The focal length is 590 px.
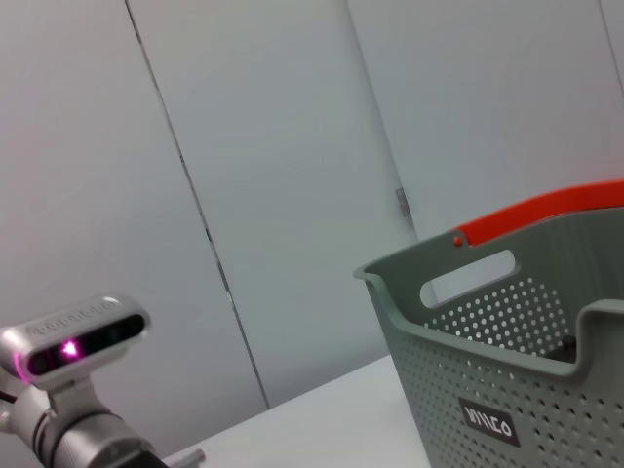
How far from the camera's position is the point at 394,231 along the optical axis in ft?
3.022

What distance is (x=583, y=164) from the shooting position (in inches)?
23.37

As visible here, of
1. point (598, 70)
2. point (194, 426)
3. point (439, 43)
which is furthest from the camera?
point (194, 426)

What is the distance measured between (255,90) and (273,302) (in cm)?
31.9

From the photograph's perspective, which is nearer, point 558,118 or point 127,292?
point 558,118

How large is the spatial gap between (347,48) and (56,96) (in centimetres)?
42.3

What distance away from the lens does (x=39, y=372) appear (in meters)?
0.382

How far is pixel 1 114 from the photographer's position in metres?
0.809

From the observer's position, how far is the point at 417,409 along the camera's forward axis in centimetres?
49.3

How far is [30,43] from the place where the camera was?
2.671 feet

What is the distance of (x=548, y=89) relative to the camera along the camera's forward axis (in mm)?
605

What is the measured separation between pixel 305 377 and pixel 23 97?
0.564m

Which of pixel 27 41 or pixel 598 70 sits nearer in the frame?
pixel 598 70

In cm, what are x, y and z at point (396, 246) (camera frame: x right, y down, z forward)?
(12.2, 1.5, 92.3)

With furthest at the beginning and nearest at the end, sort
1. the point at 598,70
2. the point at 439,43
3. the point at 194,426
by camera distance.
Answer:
the point at 194,426 > the point at 439,43 > the point at 598,70

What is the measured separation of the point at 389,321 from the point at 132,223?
509 mm

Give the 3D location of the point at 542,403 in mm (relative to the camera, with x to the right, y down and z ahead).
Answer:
(121, 90, 321)

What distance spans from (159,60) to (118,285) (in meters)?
0.326

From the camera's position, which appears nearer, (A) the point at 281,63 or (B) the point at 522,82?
(B) the point at 522,82

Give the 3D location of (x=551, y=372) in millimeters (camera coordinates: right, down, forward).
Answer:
(117, 69, 299)

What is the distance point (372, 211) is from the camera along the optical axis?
91.4cm

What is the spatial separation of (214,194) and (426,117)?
1.057 feet

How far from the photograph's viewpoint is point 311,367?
2.967 ft
